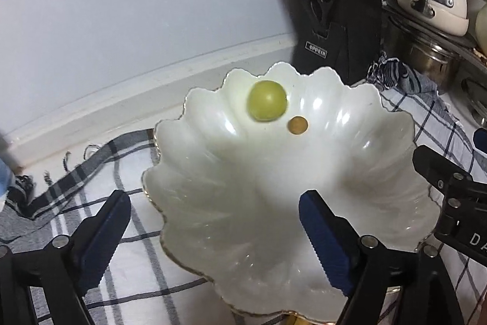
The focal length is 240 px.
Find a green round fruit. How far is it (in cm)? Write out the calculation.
Pixel: (267, 100)
Edges: (266, 80), (266, 122)
Size in pixels = 122 − 80 = 42 px
Real size ≈ 5.0 cm
Depth = focal length × real size / size in pixels = 240 × 5.0 / 42 = 28.6 cm
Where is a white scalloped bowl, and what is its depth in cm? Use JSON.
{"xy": [365, 174], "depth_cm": 23.4}
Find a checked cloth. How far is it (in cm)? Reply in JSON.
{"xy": [139, 253], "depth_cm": 20.8}
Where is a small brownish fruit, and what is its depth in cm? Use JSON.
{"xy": [297, 125], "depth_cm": 28.8}
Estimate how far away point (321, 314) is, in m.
0.108
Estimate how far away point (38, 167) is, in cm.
29.8
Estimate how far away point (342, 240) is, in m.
0.070
